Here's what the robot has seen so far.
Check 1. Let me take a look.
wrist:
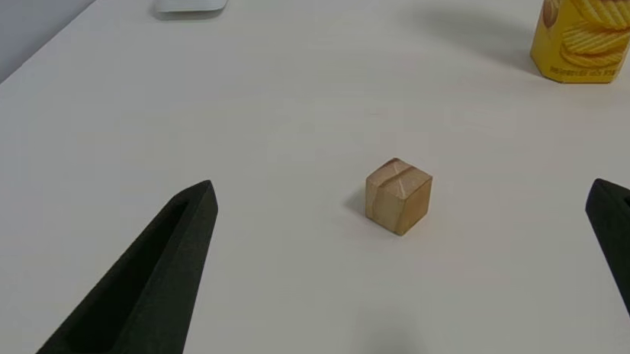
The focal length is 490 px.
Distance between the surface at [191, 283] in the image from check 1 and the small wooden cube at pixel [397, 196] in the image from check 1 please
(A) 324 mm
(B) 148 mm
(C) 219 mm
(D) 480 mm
B
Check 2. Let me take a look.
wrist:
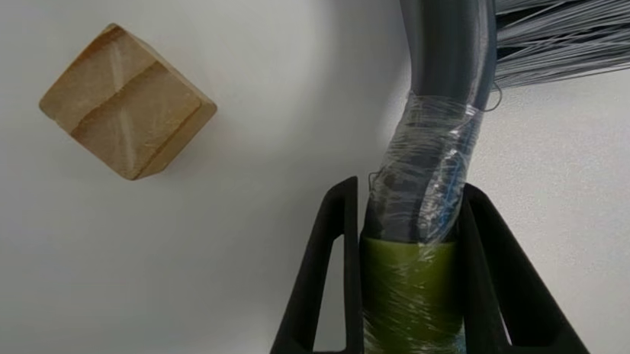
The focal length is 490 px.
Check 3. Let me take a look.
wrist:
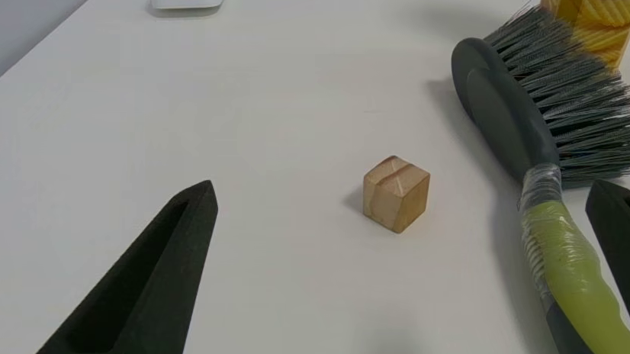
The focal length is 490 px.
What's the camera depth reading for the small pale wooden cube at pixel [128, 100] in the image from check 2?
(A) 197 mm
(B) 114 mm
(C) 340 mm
B
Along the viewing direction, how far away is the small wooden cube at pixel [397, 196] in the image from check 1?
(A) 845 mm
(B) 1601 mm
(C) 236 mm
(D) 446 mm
C
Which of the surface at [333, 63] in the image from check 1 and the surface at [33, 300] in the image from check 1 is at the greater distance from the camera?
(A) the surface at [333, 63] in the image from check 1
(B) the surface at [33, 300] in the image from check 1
A
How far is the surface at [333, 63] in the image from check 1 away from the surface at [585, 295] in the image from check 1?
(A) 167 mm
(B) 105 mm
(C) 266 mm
C
